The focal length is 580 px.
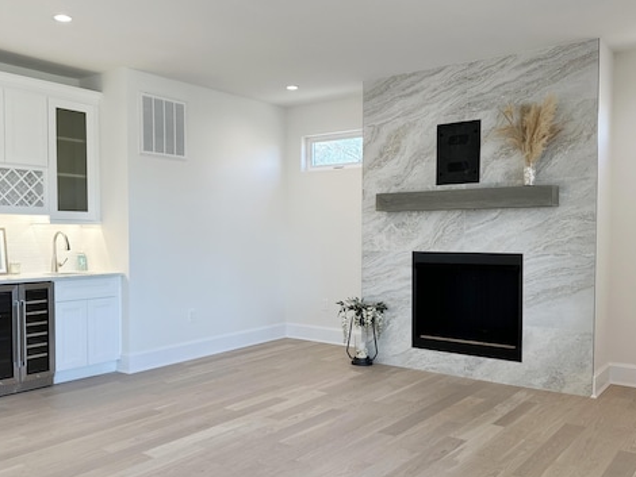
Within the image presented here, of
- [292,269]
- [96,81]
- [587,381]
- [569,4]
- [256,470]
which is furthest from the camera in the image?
[292,269]

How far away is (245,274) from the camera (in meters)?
6.34

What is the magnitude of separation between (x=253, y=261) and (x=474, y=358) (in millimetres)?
2622

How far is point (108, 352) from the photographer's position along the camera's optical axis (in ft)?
16.5

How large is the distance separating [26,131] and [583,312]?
4.67m

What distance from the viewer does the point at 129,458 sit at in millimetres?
3096

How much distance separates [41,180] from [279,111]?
9.64ft

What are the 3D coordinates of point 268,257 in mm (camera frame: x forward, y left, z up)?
(6667, 577, -222)

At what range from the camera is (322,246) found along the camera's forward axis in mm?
6590

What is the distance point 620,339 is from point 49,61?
5.34m

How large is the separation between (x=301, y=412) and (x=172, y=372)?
1643 millimetres

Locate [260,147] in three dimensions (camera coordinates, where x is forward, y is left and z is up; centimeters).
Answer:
(653, 66, 102)

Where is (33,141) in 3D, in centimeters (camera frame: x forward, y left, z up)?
(470, 237, 81)

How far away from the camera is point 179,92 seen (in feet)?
18.2

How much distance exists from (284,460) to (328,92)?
409cm

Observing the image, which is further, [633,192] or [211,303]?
[211,303]

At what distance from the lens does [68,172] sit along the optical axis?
5.02 m

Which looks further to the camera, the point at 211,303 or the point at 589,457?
the point at 211,303

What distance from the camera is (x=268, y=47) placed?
4560 mm

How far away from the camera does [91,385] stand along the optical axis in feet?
15.2

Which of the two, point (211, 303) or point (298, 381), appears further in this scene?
point (211, 303)

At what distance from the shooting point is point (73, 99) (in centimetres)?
502

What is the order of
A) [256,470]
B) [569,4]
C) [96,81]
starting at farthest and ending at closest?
[96,81] > [569,4] > [256,470]
